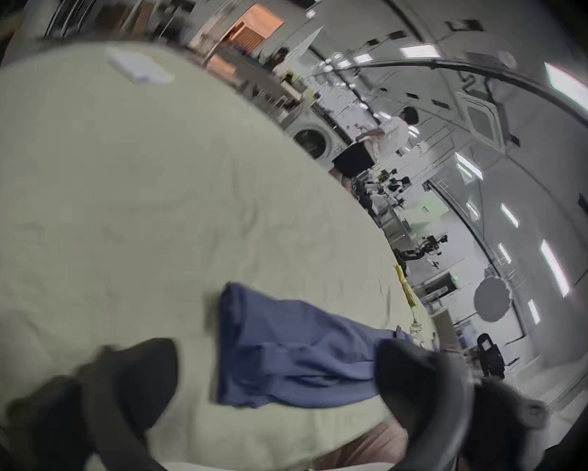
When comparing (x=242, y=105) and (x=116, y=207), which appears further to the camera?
(x=242, y=105)

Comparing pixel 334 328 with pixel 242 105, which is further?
pixel 242 105

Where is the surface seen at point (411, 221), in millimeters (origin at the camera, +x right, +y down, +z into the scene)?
(3377, -417, 5206)

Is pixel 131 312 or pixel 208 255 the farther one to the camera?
pixel 208 255

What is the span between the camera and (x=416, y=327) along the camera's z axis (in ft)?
2.83

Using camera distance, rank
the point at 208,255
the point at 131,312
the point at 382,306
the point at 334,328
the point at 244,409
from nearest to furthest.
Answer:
the point at 131,312 → the point at 244,409 → the point at 208,255 → the point at 334,328 → the point at 382,306

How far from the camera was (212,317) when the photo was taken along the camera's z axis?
183 millimetres

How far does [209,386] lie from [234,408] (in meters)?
0.04

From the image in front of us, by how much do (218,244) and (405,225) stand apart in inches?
225.29

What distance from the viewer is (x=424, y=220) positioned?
4.90m

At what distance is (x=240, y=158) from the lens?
0.41 metres

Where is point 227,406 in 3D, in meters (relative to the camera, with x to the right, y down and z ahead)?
(-0.059, 0.158, 0.135)

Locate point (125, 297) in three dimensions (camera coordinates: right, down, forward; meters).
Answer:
(-0.141, 0.051, 0.124)

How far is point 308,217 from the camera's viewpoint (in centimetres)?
51.7

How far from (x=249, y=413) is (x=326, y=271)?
0.33 m

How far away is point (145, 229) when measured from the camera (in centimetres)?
17.1

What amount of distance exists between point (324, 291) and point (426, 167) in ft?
26.33

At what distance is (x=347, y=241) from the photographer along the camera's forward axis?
2.194ft

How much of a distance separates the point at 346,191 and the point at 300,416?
113.5cm

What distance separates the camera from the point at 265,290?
0.27 meters

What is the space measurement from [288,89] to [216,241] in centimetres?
168.2

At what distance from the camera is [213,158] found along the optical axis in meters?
0.33

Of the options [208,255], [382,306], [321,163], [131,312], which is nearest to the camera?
[131,312]
